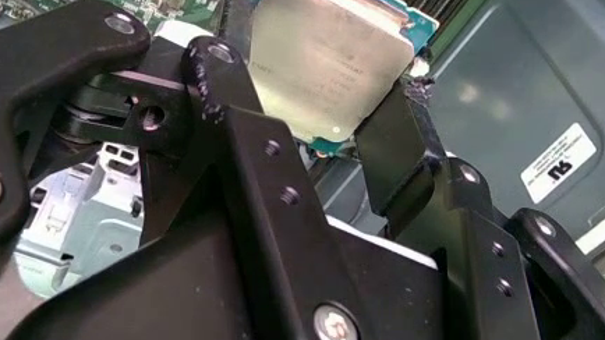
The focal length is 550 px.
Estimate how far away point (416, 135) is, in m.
0.132
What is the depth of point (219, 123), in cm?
8.9
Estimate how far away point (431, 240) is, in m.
0.104
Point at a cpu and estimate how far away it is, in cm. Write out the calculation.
Location: (332, 57)
Edges: (252, 15), (388, 91)
Span in the image = √((388 − 252)² + (91 − 15)²) = 156 px
Real span ≈ 4.2 cm
Distance = focal length × real span ÷ span in the image = 550 × 4.2 ÷ 156 = 14.8 cm
